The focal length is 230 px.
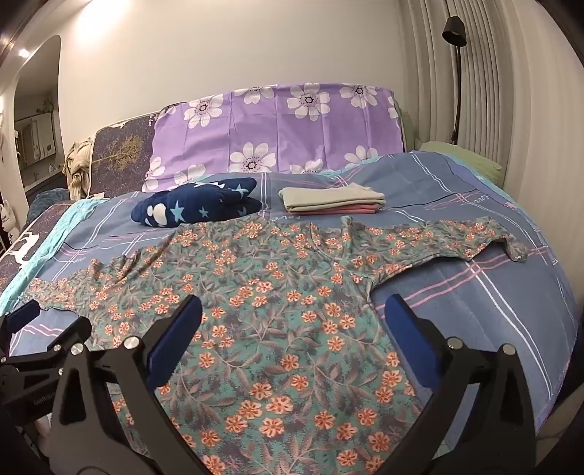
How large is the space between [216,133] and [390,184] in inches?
34.49

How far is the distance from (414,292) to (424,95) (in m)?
1.45

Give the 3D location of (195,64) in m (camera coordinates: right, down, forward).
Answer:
(-0.594, -1.018, 0.979)

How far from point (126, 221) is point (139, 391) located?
0.78m

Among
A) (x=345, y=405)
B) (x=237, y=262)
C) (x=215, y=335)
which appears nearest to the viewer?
(x=345, y=405)

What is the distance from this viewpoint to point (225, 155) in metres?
1.05

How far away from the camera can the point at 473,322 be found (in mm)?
193

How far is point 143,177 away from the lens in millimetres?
1006

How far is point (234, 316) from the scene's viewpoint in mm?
251

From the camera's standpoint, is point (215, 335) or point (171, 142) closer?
point (215, 335)

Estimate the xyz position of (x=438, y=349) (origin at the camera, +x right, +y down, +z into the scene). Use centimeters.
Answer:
(5.4, 4.3, 6.1)

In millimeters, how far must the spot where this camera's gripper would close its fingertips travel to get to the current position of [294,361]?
113

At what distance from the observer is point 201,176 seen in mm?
1013

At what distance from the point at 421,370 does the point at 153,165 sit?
1.32 meters

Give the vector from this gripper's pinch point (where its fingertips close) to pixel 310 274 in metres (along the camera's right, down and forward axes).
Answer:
(0.022, 0.022, 0.178)

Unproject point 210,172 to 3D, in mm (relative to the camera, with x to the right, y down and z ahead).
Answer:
(-406, -294, 1025)

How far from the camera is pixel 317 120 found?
1.08 meters

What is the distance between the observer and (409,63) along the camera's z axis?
1.08 meters

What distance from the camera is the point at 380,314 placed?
237mm

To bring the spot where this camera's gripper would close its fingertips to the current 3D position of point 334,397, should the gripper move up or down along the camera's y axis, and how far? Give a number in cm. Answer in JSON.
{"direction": "down", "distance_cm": 10.9}

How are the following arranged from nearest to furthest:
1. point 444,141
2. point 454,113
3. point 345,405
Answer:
1. point 345,405
2. point 454,113
3. point 444,141

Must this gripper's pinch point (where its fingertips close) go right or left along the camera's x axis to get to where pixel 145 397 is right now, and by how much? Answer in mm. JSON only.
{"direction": "left", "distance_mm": 42}

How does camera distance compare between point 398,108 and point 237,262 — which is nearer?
point 237,262

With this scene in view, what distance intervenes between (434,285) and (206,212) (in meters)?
0.47

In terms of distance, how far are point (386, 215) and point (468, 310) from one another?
0.27 meters

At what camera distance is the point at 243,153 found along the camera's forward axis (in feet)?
3.48

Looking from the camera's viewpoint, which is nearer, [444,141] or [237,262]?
[237,262]
